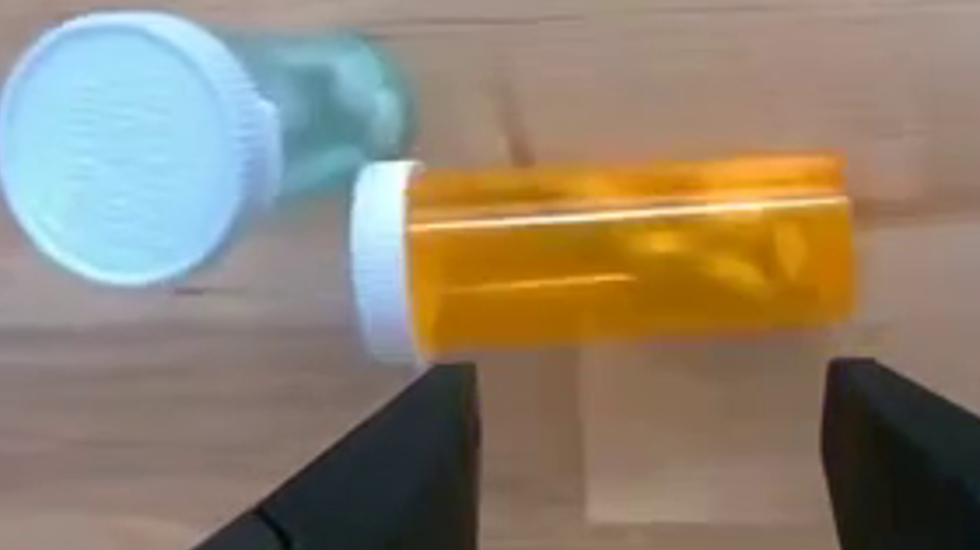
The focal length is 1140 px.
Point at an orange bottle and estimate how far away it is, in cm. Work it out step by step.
Pixel: (610, 253)
Opposite edges: (407, 262), (851, 242)
Size in the image = sqrt((851 - 407)^2 + (262 - 242)^2) = 444 px
Real size: about 5.7 cm
Distance = focal length * real size / size in the image = 1140 * 5.7 / 444 = 14.6 cm
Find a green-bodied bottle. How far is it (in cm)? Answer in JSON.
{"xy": [152, 138], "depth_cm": 10.7}
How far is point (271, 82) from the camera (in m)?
0.118
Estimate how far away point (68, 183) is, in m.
0.108
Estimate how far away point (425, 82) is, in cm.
16.7
